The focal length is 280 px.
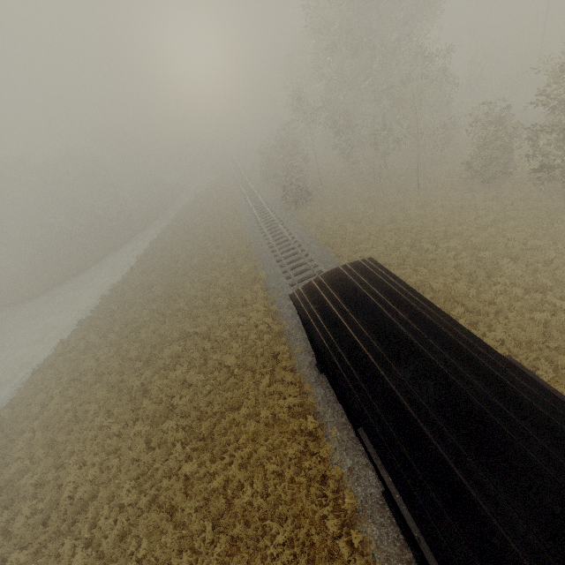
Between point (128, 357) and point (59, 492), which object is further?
point (128, 357)

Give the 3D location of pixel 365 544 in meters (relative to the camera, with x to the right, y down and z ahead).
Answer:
(2.47, 7.75, 8.37)

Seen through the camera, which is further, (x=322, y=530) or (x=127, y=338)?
(x=127, y=338)

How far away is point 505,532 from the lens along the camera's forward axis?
400 centimetres

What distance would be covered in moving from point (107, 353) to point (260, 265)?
535 inches

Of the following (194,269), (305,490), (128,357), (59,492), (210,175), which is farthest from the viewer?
(210,175)

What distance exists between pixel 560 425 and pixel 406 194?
79.8 feet

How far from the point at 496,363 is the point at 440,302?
942 centimetres

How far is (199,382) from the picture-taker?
1569 centimetres

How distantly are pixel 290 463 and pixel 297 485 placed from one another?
75 cm

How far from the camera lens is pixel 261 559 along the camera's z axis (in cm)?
912

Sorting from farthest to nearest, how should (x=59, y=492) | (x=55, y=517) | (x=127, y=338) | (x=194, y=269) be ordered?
(x=194, y=269)
(x=127, y=338)
(x=59, y=492)
(x=55, y=517)

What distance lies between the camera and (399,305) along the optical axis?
815 centimetres

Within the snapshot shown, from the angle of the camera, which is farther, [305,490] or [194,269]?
[194,269]

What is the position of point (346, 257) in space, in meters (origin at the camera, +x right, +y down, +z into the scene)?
(4.69, -1.84, 20.70)

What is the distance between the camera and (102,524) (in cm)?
1148

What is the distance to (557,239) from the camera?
15.3 m
